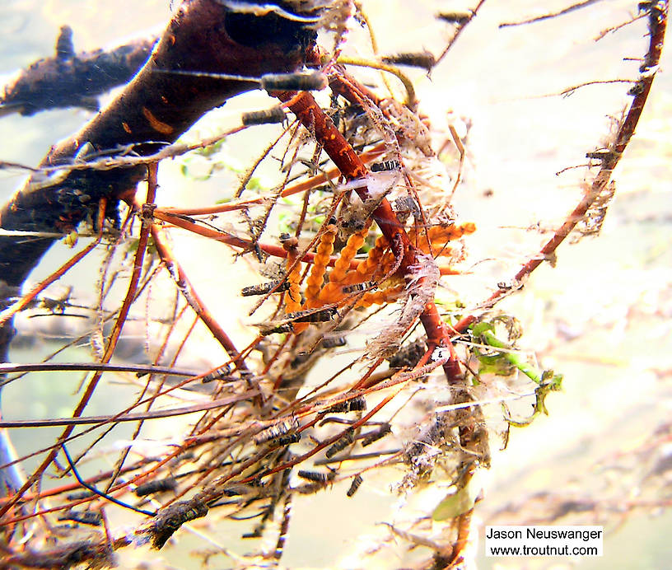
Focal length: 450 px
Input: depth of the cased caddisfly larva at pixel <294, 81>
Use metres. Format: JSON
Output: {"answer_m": 0.079}
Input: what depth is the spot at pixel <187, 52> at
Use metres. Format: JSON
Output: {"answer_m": 0.085}
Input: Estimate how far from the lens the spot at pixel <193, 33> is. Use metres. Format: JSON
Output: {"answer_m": 0.083}
